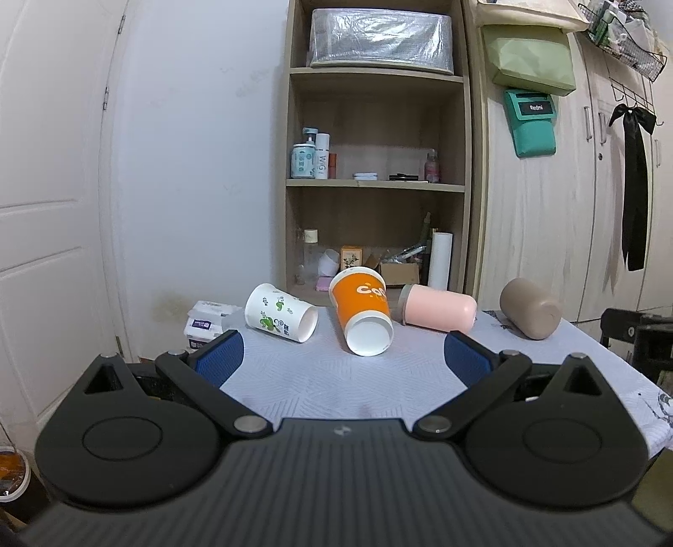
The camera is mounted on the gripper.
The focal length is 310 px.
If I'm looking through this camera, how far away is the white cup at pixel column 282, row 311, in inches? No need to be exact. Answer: 16 inches
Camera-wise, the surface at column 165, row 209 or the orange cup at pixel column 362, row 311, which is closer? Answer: the orange cup at pixel column 362, row 311
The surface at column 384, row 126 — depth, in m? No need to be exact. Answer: 1.02 metres
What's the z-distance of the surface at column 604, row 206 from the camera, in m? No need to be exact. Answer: 0.70 metres
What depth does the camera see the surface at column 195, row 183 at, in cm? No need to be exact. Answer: 115 centimetres
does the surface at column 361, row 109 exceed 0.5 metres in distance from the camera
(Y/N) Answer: Y
